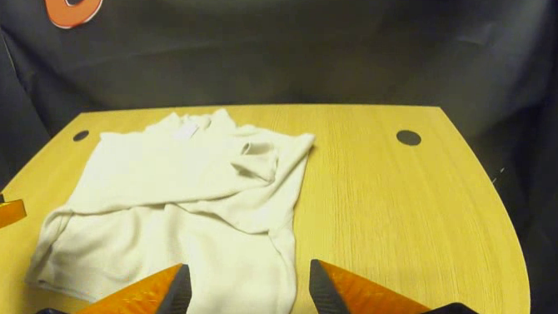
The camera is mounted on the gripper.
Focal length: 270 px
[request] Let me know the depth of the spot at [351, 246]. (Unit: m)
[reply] 0.327 metres
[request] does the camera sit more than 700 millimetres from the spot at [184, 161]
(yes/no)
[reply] no
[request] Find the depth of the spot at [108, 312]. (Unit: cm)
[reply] 7.9 centimetres
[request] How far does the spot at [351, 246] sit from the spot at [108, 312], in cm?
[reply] 30.5 centimetres
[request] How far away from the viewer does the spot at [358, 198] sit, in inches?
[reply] 15.6 inches
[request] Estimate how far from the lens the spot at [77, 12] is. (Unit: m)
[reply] 0.484 metres
